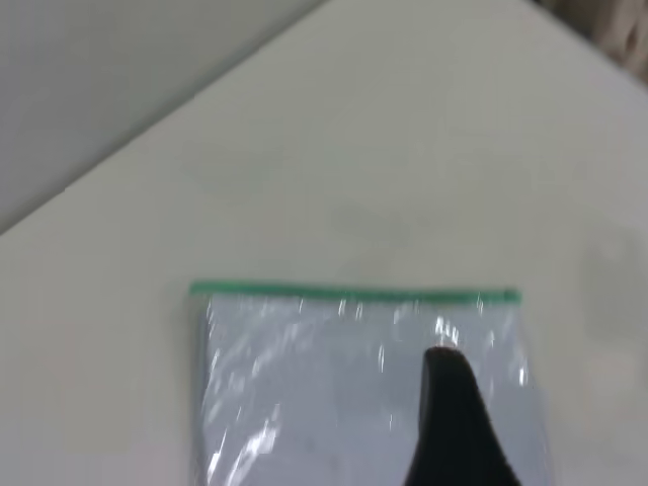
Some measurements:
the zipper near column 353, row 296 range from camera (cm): 54.3
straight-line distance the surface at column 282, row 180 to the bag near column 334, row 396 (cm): 20.6
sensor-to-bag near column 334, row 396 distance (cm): 50.4
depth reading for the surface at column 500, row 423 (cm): 51.4
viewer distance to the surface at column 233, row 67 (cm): 62.3
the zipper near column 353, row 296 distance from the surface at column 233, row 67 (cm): 26.5
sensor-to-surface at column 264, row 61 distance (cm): 63.7
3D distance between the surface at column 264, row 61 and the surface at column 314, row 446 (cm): 38.2
